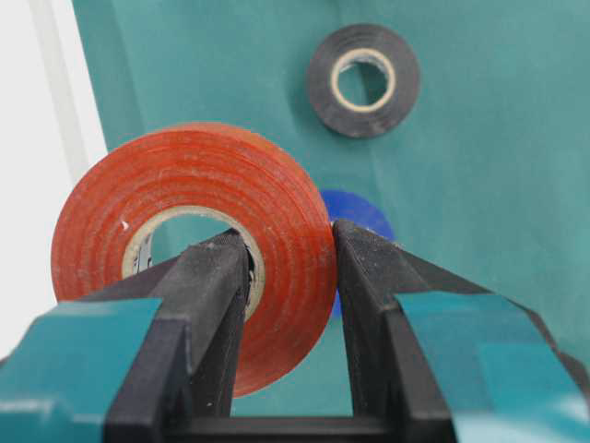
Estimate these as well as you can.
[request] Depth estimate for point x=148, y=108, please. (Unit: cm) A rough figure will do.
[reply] Around 37 centimetres
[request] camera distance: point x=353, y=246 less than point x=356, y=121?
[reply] Yep
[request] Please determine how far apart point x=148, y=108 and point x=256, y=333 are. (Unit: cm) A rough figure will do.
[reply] Around 25 centimetres
